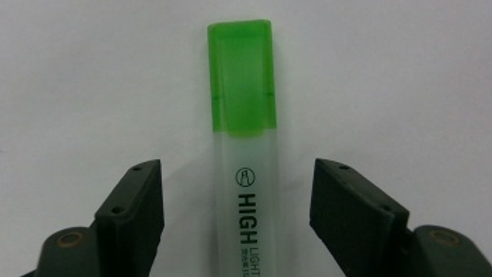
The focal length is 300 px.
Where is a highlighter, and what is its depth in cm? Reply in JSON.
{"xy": [239, 39], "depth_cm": 11.5}
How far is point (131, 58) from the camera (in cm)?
12.6
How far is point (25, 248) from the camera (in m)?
0.137
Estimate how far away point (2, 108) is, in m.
0.131
